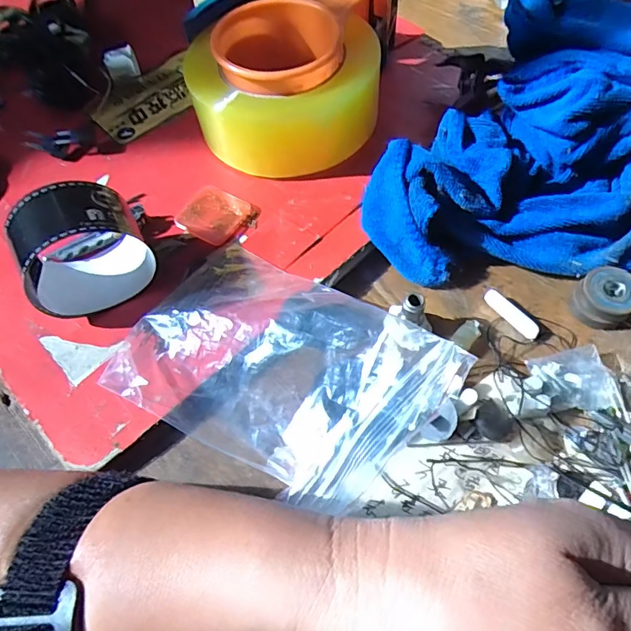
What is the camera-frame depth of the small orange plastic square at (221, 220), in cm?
29.4
